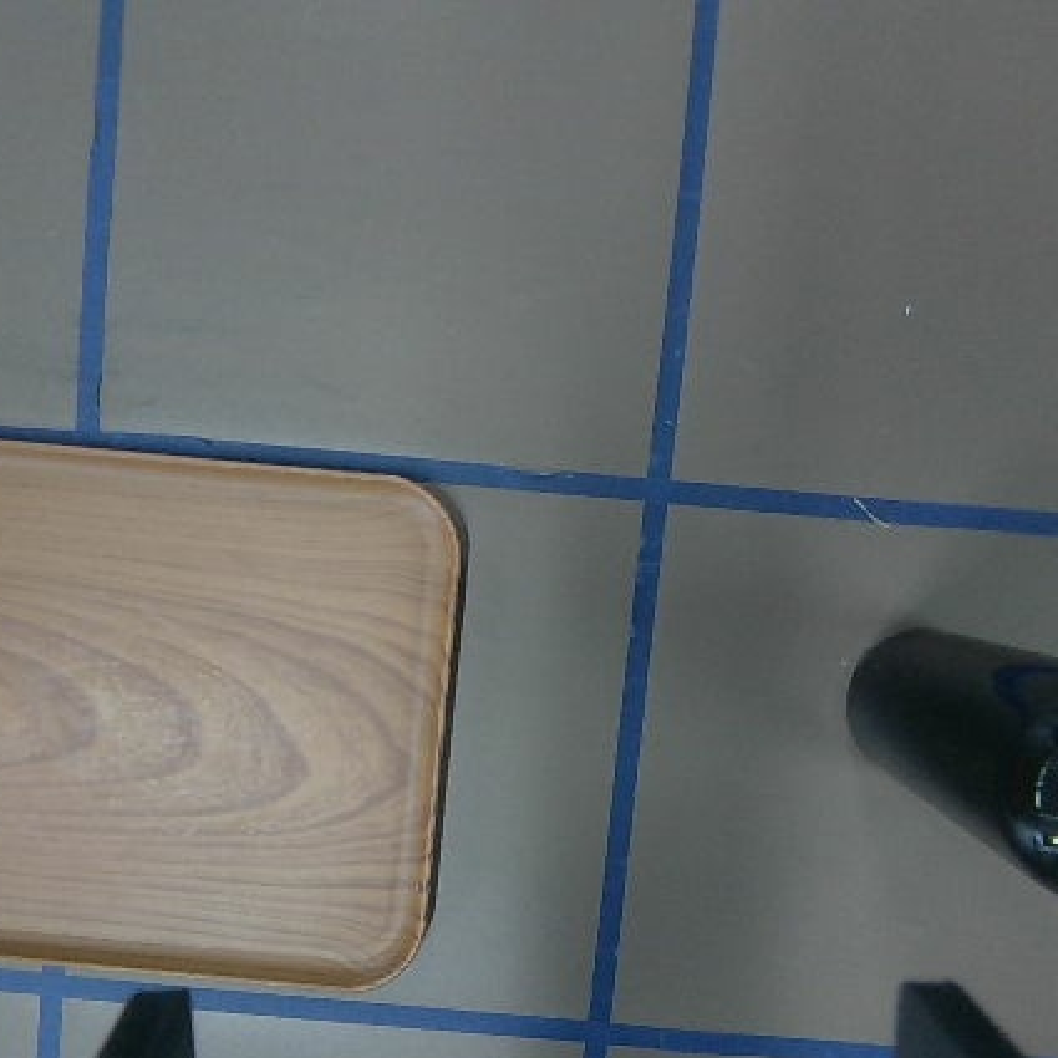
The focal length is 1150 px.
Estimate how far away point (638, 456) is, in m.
0.49
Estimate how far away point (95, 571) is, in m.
0.49
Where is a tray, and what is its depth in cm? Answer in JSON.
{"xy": [88, 708], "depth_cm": 50.0}
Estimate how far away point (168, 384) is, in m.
0.49
